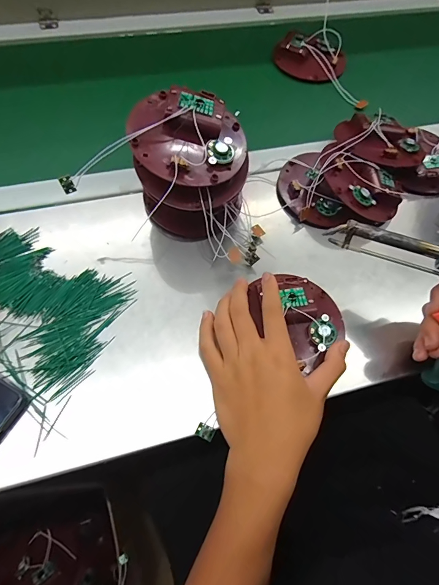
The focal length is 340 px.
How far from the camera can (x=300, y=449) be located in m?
0.289

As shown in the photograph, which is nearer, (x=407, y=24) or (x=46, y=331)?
(x=46, y=331)

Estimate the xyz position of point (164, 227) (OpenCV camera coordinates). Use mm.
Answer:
(-67, -79, 418)

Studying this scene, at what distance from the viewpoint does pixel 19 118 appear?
53.5cm

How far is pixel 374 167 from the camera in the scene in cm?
43.2

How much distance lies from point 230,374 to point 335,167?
281 millimetres

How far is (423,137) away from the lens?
50.2 centimetres

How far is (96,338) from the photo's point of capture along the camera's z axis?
1.168ft

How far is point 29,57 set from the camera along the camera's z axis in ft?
1.823

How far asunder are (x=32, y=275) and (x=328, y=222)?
0.351 m

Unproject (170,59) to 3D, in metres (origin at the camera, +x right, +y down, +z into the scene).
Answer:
(-0.090, -0.432, 0.636)

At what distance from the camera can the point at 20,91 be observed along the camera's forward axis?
524mm

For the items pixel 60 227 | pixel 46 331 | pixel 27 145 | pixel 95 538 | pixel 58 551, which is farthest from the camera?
pixel 95 538

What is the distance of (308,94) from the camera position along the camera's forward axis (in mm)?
560

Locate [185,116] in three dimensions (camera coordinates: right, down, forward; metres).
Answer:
(-0.034, -0.177, 0.345)

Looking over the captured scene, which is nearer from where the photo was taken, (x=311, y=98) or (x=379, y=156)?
(x=379, y=156)

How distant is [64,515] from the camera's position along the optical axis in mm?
698

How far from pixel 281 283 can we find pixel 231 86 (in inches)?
15.96

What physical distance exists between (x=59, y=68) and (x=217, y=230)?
1.456 ft

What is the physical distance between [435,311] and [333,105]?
1.298ft

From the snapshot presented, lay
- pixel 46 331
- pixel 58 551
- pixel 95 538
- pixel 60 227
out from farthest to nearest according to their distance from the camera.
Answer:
1. pixel 95 538
2. pixel 58 551
3. pixel 60 227
4. pixel 46 331

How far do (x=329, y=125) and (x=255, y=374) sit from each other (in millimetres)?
468

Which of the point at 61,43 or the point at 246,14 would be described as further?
the point at 246,14
